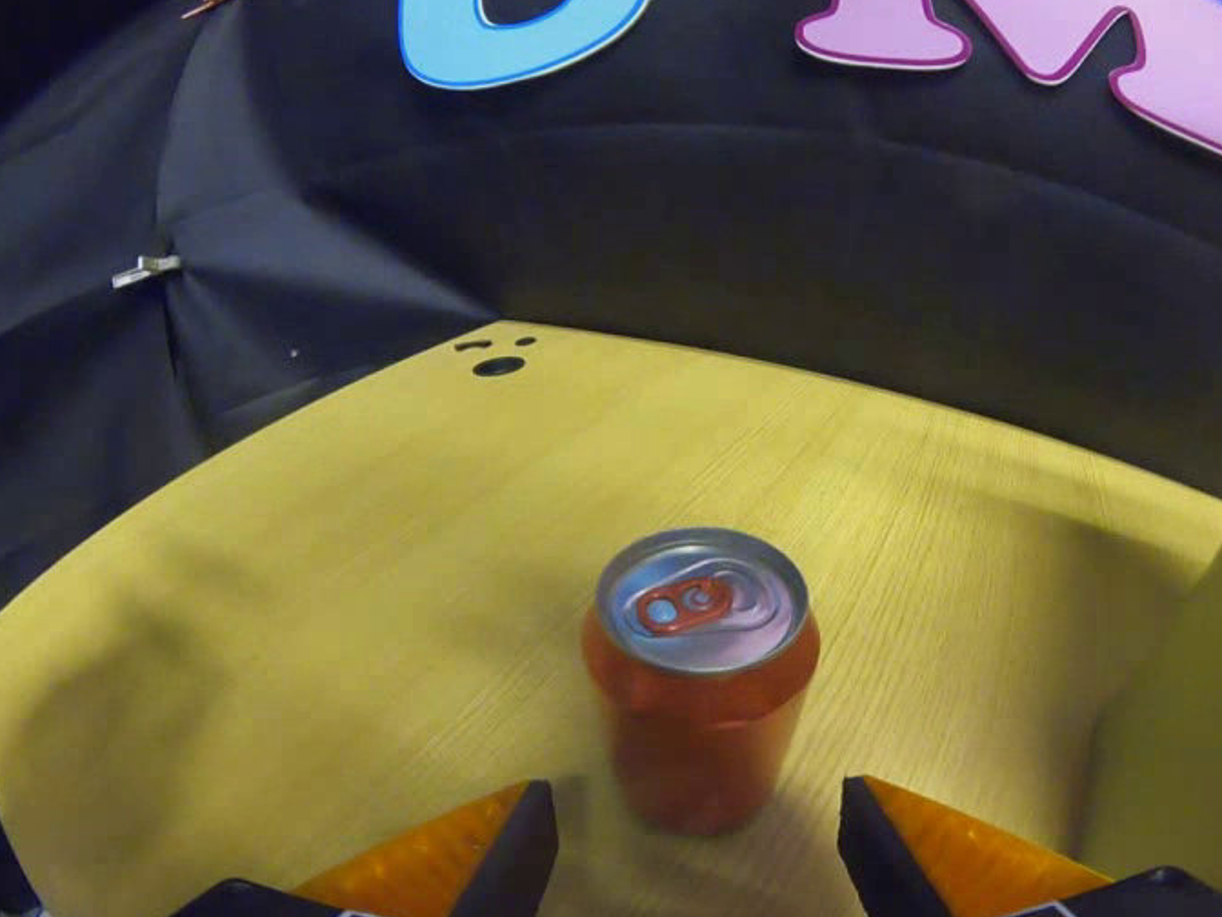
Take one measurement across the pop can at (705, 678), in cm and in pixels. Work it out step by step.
Actual size ~ 5.6 cm
Edge pixels: (602, 705), (819, 649)
Size in the image = sqrt((819 - 602)**2 + (705 - 649)**2) = 224 px
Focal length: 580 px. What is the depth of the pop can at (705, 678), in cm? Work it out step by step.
Distance from the camera = focal length * actual size / size in the image = 580 * 5.6 / 224 = 14.5 cm
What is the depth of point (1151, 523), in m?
0.343
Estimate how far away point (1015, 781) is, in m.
0.203
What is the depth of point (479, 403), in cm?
48.2
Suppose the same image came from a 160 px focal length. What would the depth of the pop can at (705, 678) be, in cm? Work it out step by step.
Distance from the camera = focal length * actual size / size in the image = 160 * 5.6 / 224 = 4.0 cm
